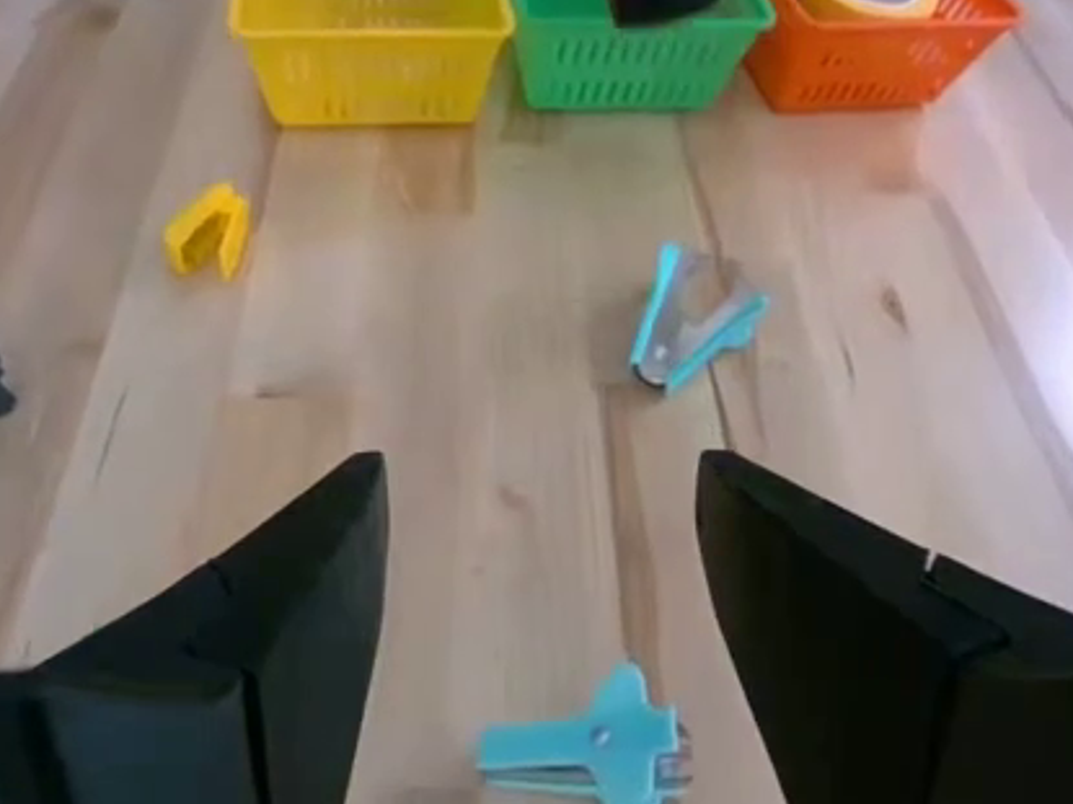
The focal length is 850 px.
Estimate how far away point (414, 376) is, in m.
0.299
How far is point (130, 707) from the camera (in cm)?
4.1
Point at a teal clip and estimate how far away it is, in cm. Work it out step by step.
Location: (683, 337)
Endpoints: (648, 309), (748, 345)
Apparent size = √((748 − 648)² + (345 − 309)²) = 106 px
True size ≈ 4.1 cm
Depth = focal length × true size ÷ apparent size = 850 × 4.1 ÷ 106 = 32.9 cm
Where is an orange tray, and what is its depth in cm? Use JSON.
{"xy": [867, 63], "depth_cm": 38.1}
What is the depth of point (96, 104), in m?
0.370
